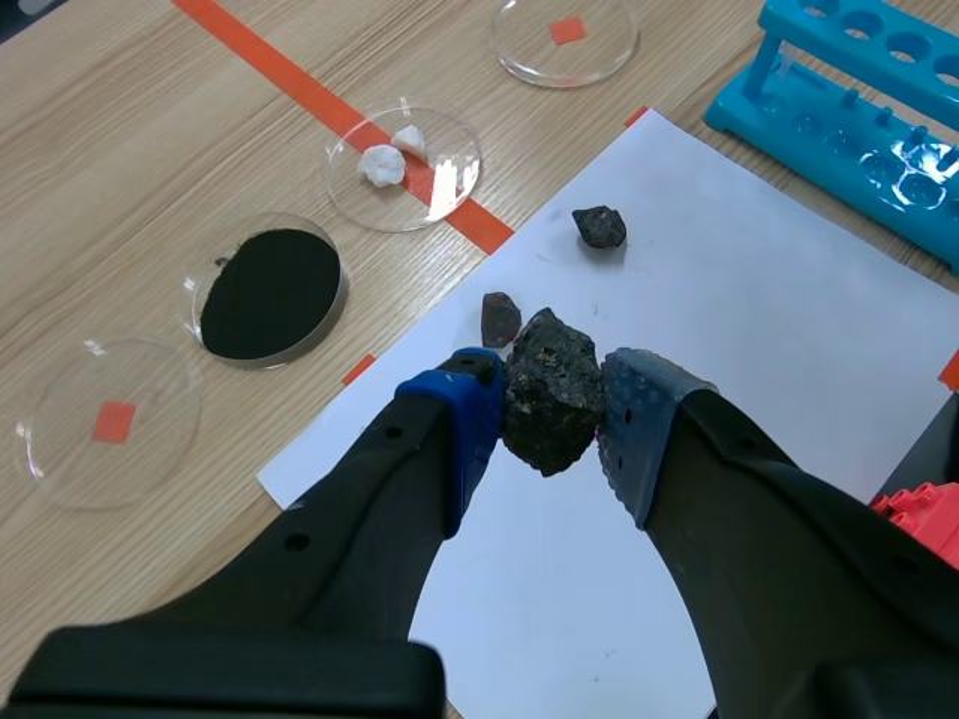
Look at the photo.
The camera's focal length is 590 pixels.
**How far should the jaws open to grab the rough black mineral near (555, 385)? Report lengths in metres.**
0.022 metres.

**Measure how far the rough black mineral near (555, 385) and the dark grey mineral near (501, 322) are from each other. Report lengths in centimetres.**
14.7 centimetres.

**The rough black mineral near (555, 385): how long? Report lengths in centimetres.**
3.8 centimetres.

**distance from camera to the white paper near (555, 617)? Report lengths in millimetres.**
241 millimetres.

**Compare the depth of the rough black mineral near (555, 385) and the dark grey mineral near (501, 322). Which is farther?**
The dark grey mineral.

